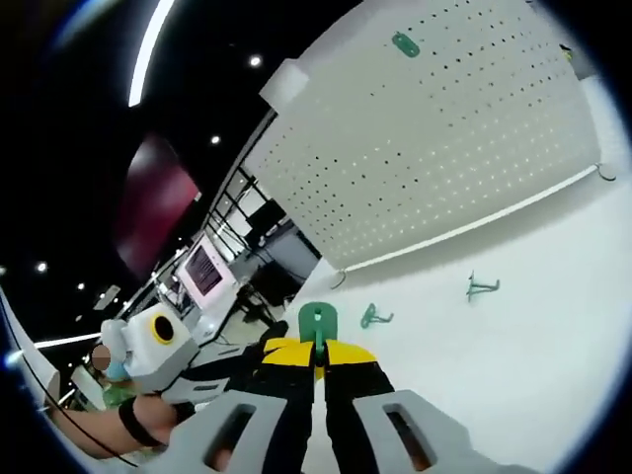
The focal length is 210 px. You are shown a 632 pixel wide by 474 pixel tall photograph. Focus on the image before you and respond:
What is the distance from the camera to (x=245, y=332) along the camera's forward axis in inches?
110.13

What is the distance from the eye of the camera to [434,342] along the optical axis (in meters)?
0.206

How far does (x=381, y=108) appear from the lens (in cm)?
26.1

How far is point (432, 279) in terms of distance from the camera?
295 mm

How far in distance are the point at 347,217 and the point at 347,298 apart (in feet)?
0.554

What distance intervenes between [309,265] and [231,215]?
3.908 m

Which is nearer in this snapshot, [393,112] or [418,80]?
[418,80]

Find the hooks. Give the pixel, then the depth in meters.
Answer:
[375,316], 0.312 meters

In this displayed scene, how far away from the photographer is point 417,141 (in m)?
0.270

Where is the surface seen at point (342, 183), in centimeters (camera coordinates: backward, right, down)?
(-38.0, 4.3, -11.5)

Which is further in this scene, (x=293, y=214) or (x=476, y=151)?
(x=293, y=214)

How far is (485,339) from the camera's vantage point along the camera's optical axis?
15.5 centimetres

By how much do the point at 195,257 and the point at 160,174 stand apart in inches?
14.18

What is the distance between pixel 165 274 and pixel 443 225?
21.882 ft

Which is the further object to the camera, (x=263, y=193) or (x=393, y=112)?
(x=263, y=193)

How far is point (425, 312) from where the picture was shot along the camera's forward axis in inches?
10.07

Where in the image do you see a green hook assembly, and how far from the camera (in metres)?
[317, 321], 0.130 metres

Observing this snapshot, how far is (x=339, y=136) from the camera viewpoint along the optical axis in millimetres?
324

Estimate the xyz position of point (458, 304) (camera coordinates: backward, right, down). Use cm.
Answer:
(-22.1, 18.2, 7.9)
